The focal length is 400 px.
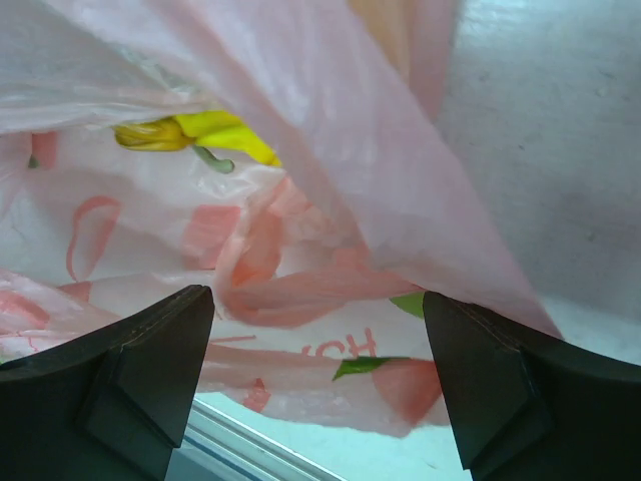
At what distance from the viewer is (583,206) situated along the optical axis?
0.145 metres

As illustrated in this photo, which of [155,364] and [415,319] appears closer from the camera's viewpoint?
[155,364]

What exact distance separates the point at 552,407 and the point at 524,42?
120 millimetres

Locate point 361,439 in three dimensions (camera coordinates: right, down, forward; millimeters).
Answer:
(27, 129, 252)

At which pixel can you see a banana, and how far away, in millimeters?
[201,135], 193 millimeters

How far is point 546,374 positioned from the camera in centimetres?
7.0

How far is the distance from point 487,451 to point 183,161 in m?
0.190

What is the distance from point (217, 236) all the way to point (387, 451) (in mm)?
169

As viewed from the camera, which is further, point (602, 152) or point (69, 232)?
point (69, 232)

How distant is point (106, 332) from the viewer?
0.095 metres

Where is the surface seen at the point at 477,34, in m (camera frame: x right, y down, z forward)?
(0.056, -0.072, 0.138)

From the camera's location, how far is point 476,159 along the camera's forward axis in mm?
155

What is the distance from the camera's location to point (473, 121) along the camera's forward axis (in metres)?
0.150

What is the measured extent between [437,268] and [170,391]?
86 millimetres

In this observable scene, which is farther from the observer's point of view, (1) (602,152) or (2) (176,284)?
(2) (176,284)

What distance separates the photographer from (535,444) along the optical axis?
0.074m

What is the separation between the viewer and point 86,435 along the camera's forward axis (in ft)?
0.233

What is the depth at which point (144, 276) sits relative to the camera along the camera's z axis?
0.260 m
